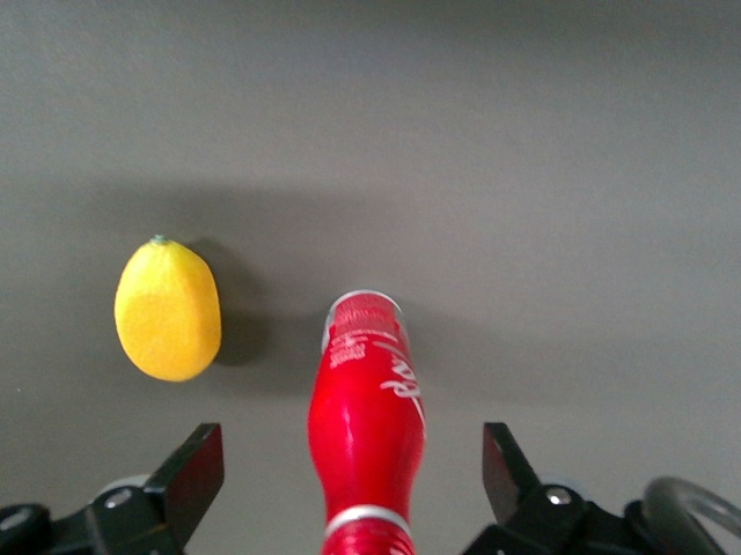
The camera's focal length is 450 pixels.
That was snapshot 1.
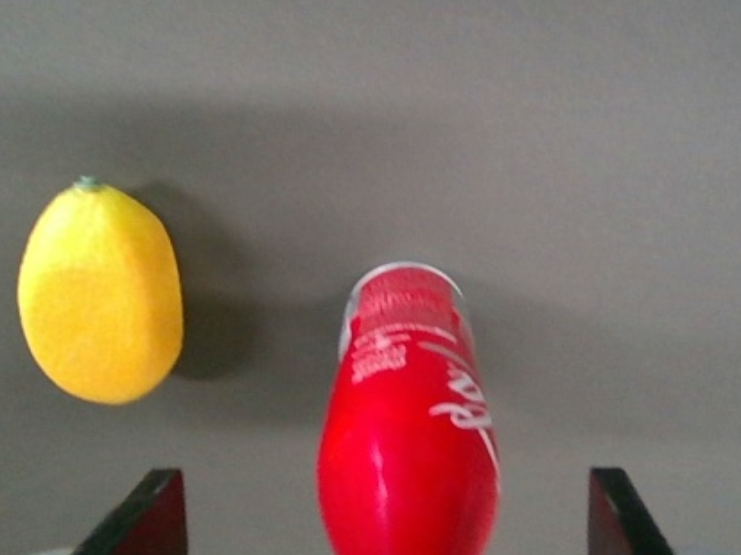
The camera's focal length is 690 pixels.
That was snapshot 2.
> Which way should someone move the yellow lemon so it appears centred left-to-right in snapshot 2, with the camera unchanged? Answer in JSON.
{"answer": "right"}
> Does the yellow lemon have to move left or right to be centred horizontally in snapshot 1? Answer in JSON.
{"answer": "right"}
